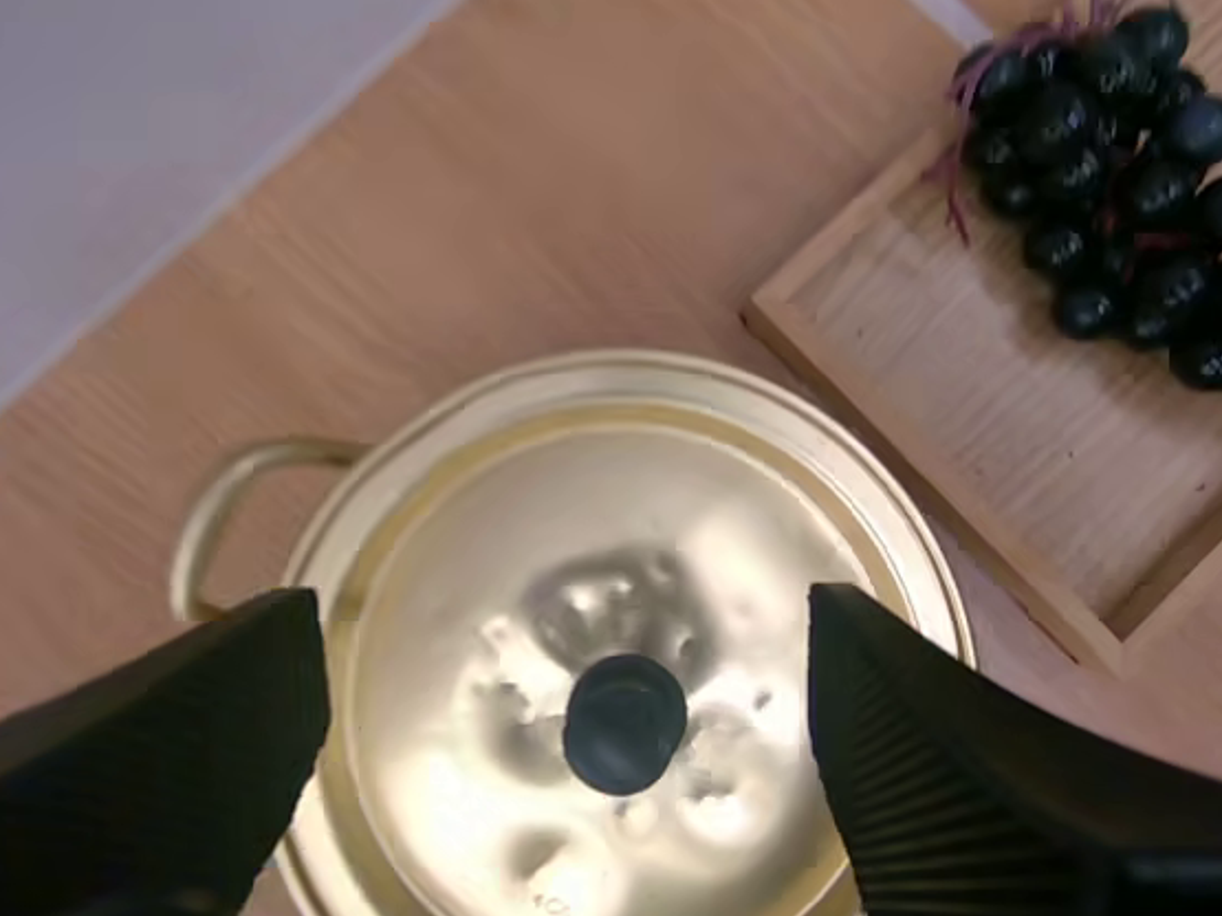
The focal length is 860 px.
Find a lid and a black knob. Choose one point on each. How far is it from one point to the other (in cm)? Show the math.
Lid: pixel (707, 540), depth ~ 20.8 cm
Black knob: pixel (622, 723), depth ~ 17.6 cm
Offset in the image plane ~ 3.8 cm
Depth offset = 20.8 - 17.6 = 3.2 cm
Total distance = sqrt(offset in the image plane**2 + depth offset**2) = sqrt(3.8**2 + 3.2**2) = 5.0 cm
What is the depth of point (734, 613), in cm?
20.4
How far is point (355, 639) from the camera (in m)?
0.206
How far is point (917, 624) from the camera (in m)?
0.207
